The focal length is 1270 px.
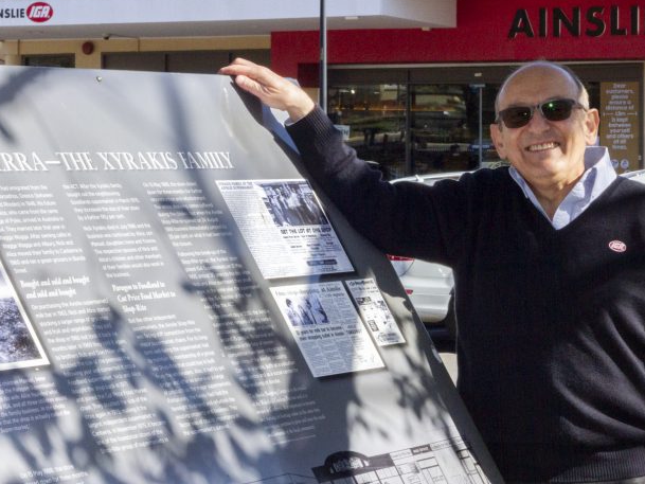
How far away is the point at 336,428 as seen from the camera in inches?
110

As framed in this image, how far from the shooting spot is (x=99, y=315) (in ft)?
8.23

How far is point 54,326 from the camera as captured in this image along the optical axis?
2.43 meters

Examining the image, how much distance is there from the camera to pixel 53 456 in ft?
7.60

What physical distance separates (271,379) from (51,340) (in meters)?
0.53

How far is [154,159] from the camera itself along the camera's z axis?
9.25ft

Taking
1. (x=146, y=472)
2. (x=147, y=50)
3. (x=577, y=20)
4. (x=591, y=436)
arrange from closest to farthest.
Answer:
(x=146, y=472)
(x=591, y=436)
(x=577, y=20)
(x=147, y=50)

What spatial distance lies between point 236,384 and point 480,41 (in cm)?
1831

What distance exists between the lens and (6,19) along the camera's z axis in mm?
22123

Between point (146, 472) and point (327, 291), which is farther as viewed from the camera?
point (327, 291)

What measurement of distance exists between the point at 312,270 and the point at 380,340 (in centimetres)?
24

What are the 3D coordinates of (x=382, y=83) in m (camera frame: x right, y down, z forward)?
(1.03, -2.72, 21.73)

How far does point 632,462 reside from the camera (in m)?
3.03

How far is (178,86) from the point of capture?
2973mm

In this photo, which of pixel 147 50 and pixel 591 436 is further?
pixel 147 50

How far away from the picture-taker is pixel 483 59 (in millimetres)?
20567

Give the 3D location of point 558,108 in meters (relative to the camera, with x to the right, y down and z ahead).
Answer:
(0.58, -0.33, 3.09)

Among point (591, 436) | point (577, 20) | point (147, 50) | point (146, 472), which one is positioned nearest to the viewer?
point (146, 472)

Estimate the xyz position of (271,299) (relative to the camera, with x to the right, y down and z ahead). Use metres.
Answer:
(-0.11, 0.13, 2.86)

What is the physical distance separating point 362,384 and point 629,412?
0.65 meters

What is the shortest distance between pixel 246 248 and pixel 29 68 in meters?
0.61

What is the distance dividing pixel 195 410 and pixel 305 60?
19429mm

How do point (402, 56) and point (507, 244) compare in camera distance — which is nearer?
point (507, 244)
